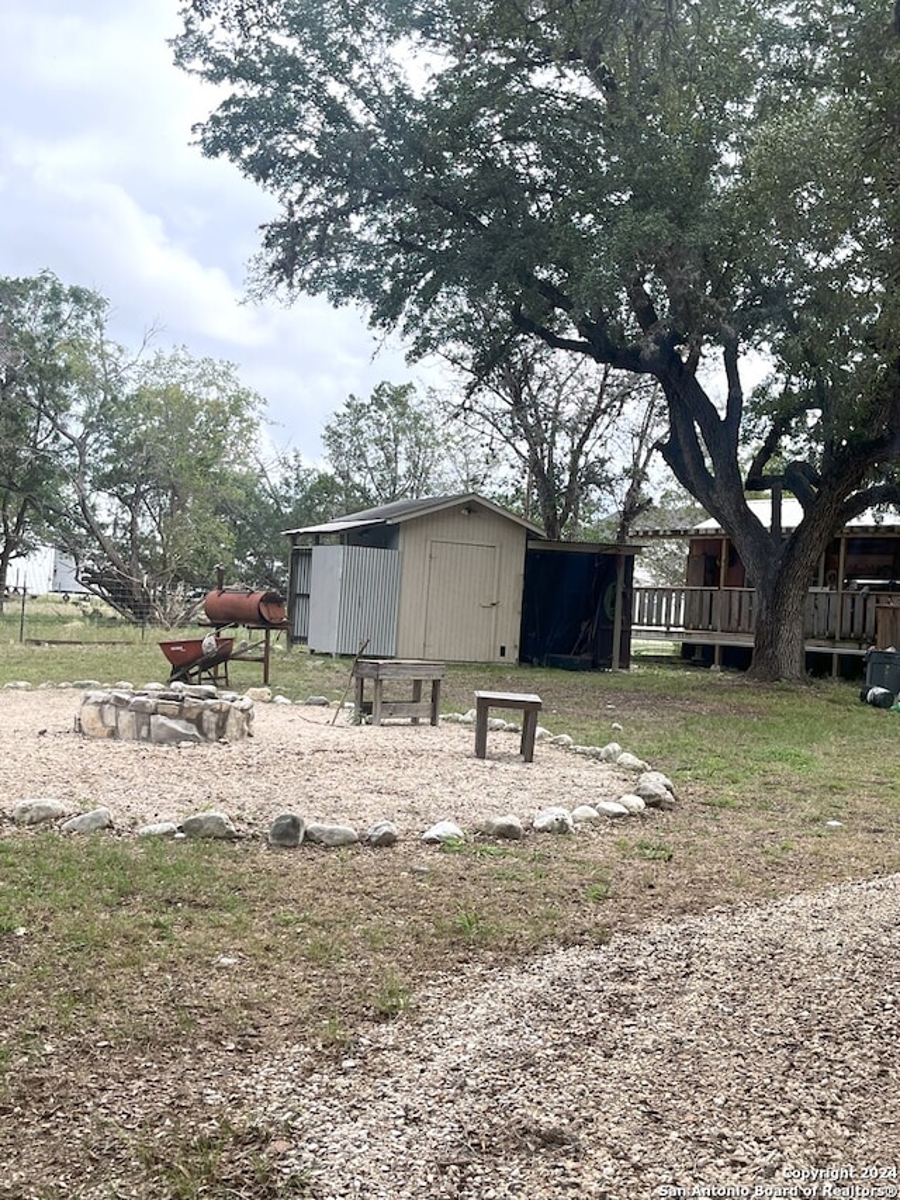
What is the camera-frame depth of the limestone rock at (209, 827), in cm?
537.9
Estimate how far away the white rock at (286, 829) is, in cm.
533.2
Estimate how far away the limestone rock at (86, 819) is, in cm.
538.7
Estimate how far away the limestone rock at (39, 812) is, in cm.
554.7
